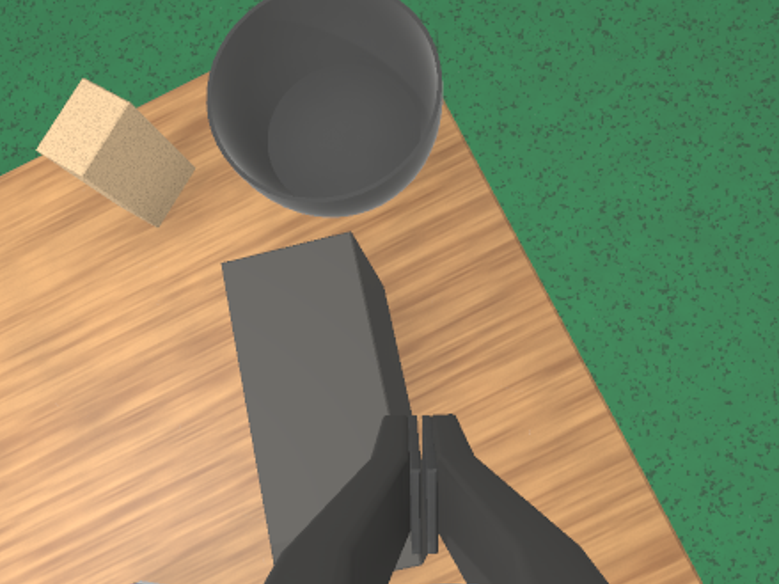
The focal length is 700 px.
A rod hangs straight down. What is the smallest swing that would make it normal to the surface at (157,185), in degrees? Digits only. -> 90
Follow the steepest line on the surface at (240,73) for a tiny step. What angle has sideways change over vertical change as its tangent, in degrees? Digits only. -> 9
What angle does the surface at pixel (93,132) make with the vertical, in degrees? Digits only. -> 90
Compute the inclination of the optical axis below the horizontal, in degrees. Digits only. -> 75
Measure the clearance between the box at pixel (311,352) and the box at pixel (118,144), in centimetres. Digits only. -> 10.0
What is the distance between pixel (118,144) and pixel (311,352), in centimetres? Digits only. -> 16.7
